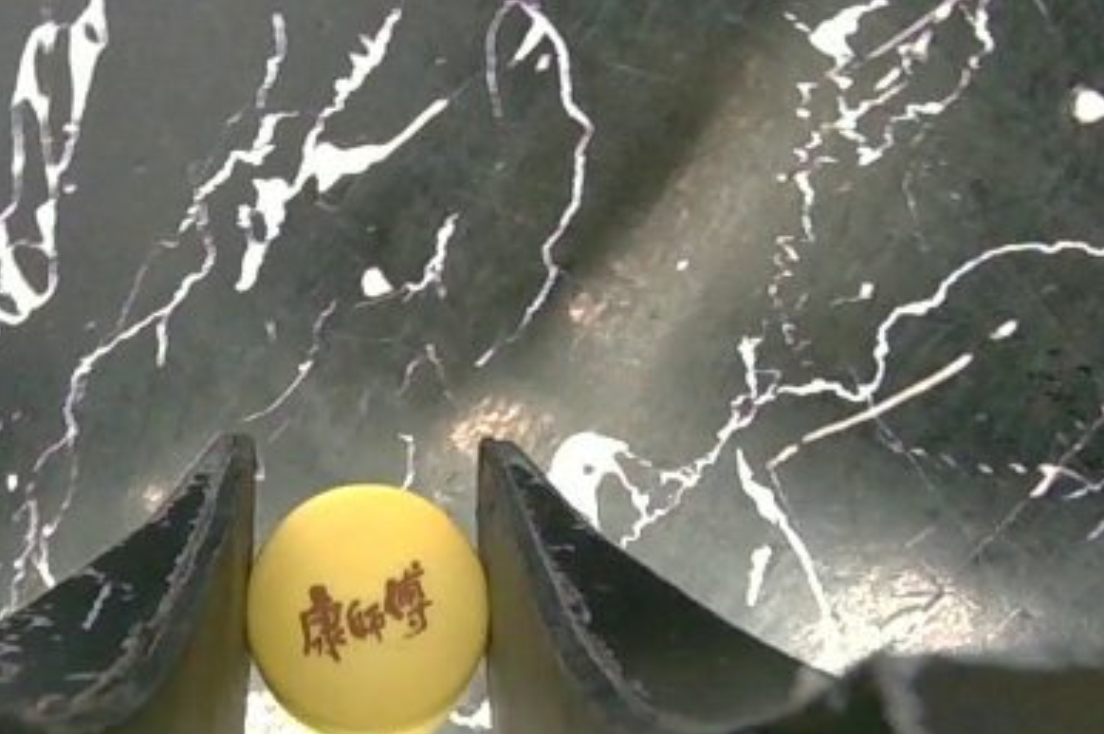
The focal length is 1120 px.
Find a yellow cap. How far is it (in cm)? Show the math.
Position in the image: (368, 584)
Endpoints: (310, 725), (423, 499)
Apparent size = √((423 - 310)² + (725 - 499)²) = 253 px
Physical size ≈ 2.8 cm
Distance from the camera = focal length · physical size / apparent size = 1120 · 2.8 / 253 = 12.4 cm
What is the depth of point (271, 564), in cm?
12.6
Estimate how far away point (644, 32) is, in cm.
19.0
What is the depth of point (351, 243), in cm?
22.9
